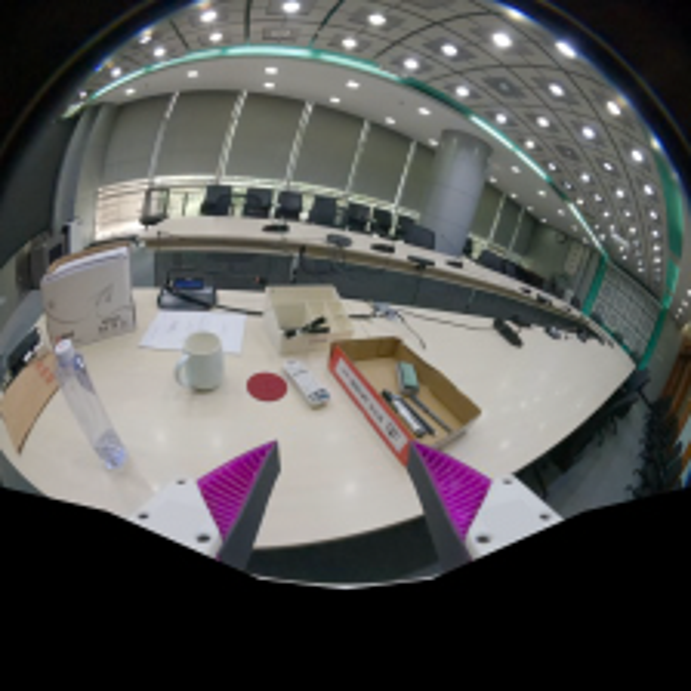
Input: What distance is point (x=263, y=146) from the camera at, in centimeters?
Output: 372.4 centimeters
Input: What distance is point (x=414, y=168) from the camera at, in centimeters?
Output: 517.1 centimeters
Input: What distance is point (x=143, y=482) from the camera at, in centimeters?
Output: 28.8 centimeters
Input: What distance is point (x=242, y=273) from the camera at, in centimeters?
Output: 201.4 centimeters
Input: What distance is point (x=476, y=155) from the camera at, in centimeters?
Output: 325.4 centimeters
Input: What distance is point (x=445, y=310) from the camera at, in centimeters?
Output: 302.3 centimeters
